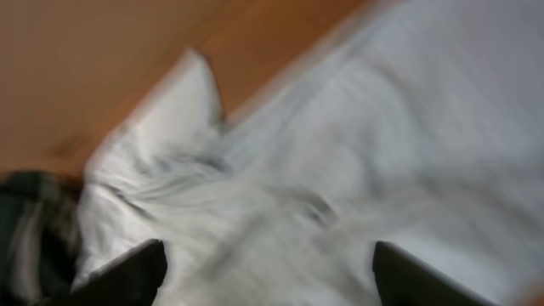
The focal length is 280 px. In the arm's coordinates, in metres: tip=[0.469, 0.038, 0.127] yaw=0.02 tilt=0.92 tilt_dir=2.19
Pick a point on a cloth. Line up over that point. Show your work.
Cloth: pixel (386, 153)
Spot straight below the gripper: (380, 243)
Error right in the image ~ 0.011 m
Error up in the image ~ 0.065 m
Image right, in the arm's axes = (cos(yaw), sin(yaw)) = (cos(0.02), sin(0.02)) = (1.000, 0.020)
Image up, in the arm's axes = (-sin(yaw), cos(yaw)) = (-0.020, 1.000)
Move = error right * image right + error up * image up = 0.011 * (1.000, 0.020) + 0.065 * (-0.020, 1.000) = (0.010, 0.065) m
New position = tip + move = (0.469, 0.038) + (0.010, 0.065) = (0.479, 0.103) m
Distance to move = sqrt(0.010**2 + 0.065**2) = 0.066 m
Lined up before the move (within 0.02 m)? 0.066 >= 0.02, so no
